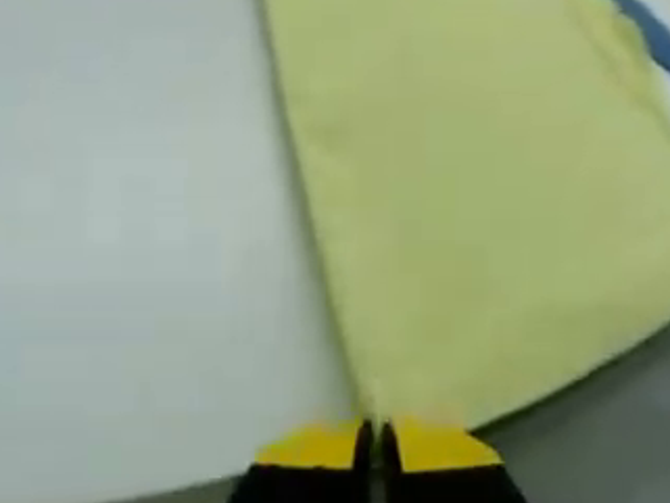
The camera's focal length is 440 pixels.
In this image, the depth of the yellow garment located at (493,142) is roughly nineteen centimetres.
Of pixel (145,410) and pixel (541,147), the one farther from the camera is pixel (541,147).
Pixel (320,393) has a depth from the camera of thirteen centimetres.
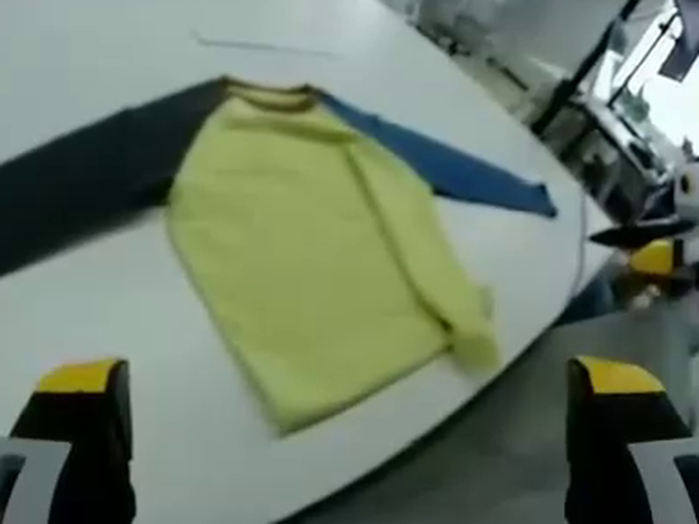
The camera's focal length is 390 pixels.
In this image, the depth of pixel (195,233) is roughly twenty-nine centimetres.
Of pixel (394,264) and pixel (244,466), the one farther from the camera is pixel (394,264).
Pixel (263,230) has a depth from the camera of thirty-two centimetres.
